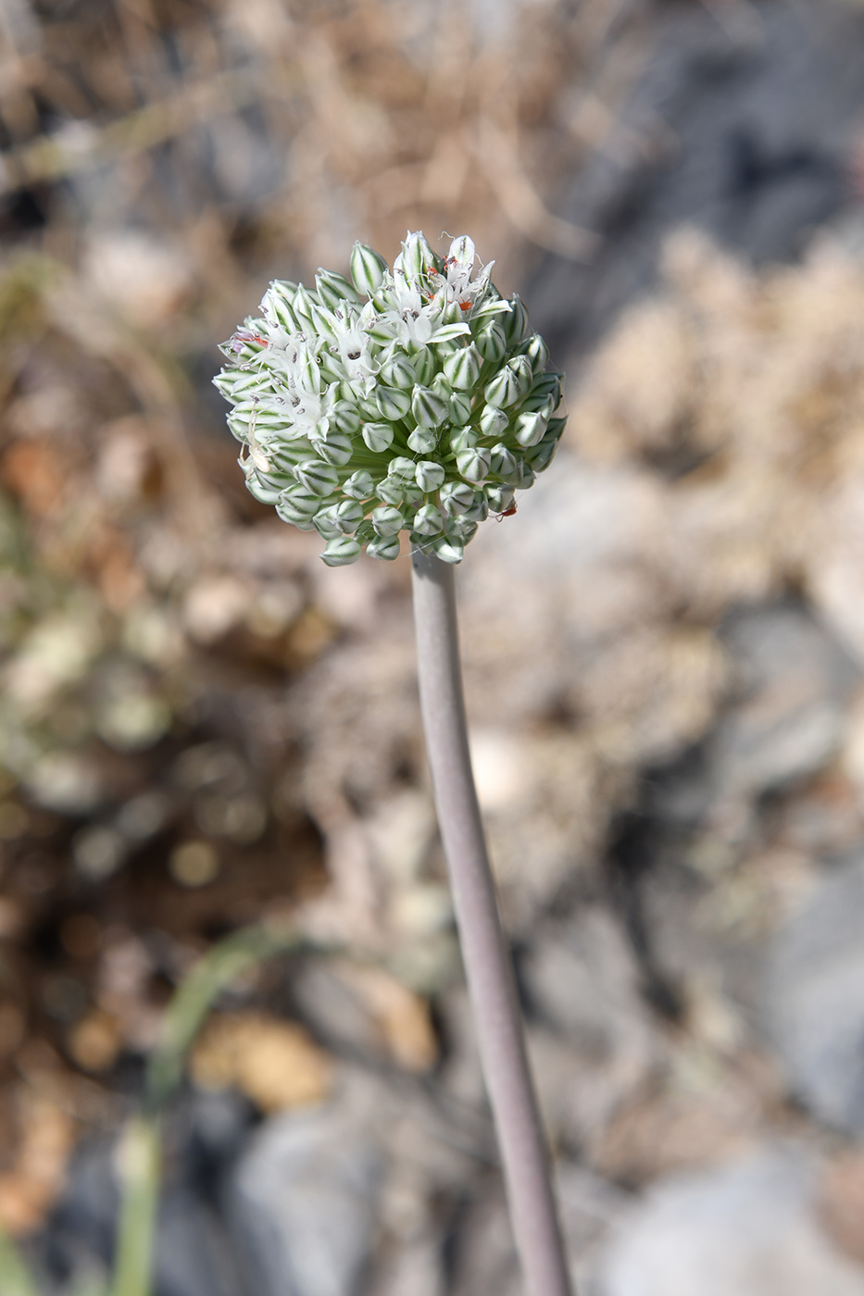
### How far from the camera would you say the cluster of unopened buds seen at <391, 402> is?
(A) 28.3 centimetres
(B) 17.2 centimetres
(B) 17.2 centimetres

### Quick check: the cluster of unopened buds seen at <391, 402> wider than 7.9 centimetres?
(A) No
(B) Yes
(A) No

